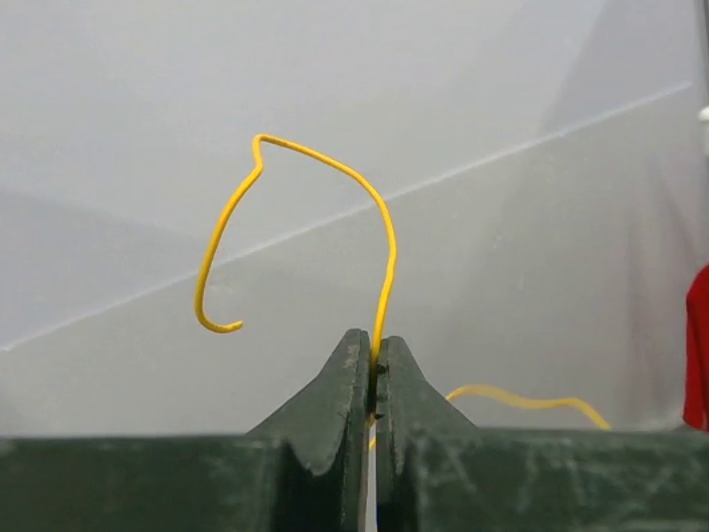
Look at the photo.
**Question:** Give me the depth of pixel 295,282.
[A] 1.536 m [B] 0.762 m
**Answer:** [B]

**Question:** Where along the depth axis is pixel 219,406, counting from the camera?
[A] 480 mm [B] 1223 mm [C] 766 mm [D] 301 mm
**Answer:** [C]

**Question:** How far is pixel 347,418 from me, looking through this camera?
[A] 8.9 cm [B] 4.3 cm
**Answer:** [A]

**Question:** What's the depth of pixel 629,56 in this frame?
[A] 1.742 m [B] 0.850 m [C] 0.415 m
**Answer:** [B]

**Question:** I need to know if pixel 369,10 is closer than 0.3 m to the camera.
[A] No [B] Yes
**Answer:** [A]

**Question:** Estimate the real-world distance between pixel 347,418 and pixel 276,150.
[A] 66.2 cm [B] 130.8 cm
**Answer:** [A]

